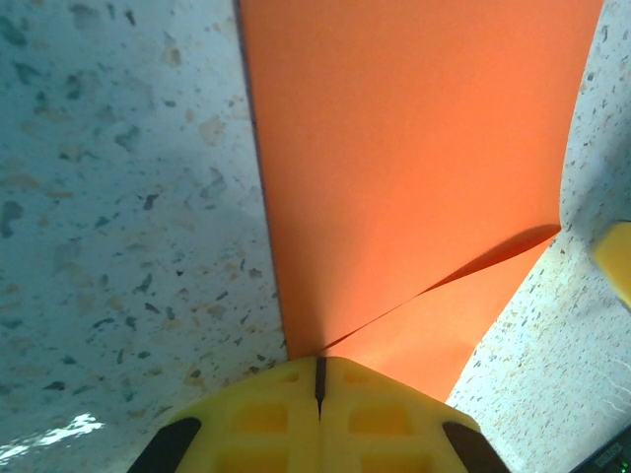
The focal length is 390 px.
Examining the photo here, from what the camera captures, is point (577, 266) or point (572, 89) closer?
point (572, 89)

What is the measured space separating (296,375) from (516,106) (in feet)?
0.270

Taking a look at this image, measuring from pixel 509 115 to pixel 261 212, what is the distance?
6.8 centimetres

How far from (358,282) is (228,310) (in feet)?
0.102

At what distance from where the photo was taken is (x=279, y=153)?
6.6 centimetres

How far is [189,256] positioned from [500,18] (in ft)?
0.260

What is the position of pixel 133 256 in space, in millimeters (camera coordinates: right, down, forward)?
(-29, 3, 60)

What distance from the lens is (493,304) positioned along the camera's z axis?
0.424 ft

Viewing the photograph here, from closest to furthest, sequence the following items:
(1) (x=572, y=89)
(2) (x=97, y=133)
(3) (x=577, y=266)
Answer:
(2) (x=97, y=133) < (1) (x=572, y=89) < (3) (x=577, y=266)

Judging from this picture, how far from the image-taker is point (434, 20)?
71mm

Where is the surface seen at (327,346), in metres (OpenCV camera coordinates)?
(0.003, 0.027, 0.093)

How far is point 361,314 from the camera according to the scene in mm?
94

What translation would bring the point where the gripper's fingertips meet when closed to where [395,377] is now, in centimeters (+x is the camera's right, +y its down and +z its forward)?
(2.3, 0.8, 2.1)

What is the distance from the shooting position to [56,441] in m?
0.066

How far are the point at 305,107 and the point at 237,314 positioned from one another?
0.134ft

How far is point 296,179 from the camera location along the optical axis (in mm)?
70

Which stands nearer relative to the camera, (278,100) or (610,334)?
(278,100)

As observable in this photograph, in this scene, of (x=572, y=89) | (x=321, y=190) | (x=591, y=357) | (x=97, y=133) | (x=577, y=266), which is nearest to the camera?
(x=97, y=133)

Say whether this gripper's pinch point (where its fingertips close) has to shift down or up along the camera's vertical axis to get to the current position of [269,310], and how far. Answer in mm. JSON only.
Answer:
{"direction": "up", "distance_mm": 19}

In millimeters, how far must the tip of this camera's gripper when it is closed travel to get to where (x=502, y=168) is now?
71

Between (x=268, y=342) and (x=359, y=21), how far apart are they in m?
0.064

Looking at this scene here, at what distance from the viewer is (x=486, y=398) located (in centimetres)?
15.9

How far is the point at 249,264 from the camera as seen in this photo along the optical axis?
0.072 meters

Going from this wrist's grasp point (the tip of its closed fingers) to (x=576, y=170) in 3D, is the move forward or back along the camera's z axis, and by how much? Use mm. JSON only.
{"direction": "forward", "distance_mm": 30}

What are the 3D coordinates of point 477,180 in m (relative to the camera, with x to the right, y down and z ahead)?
(0.041, -0.014, 0.097)

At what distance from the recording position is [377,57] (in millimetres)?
69
